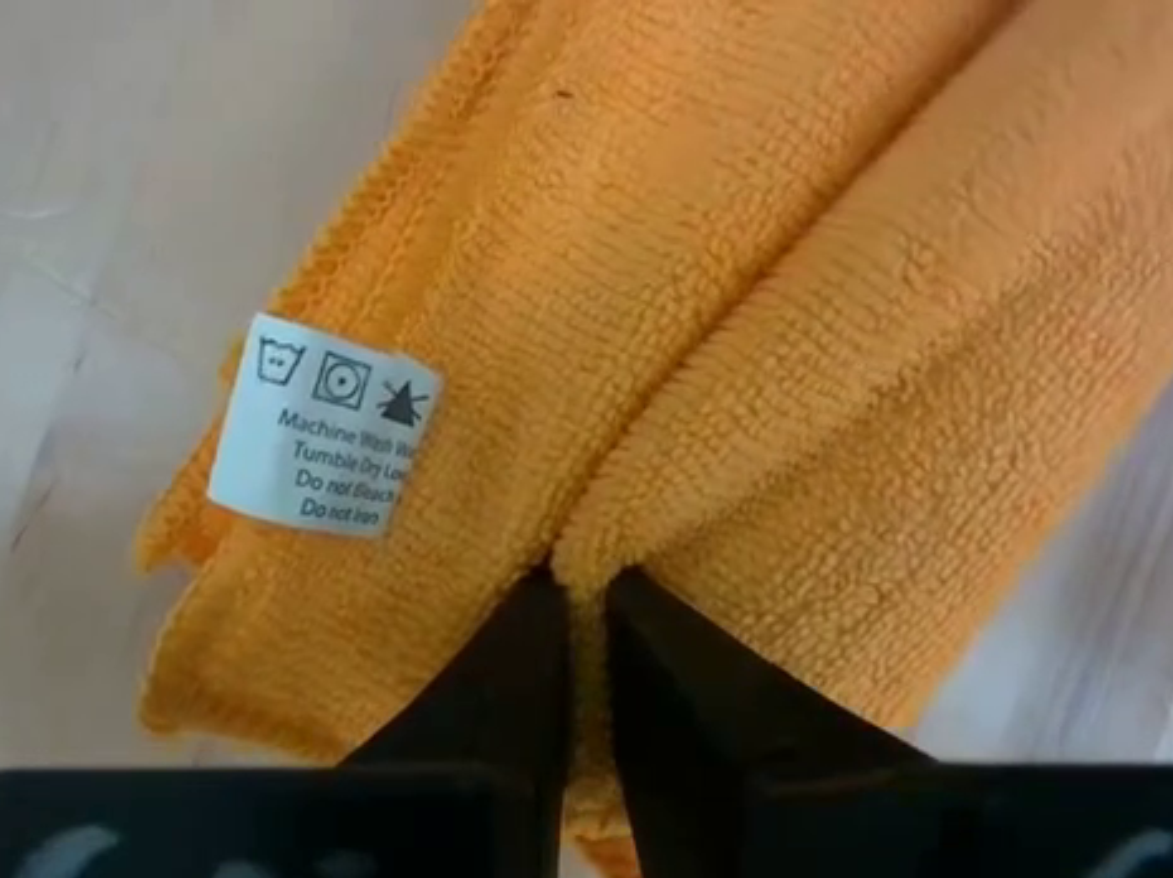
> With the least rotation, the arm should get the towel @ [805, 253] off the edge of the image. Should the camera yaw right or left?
left
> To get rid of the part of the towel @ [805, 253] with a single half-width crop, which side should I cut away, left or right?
right
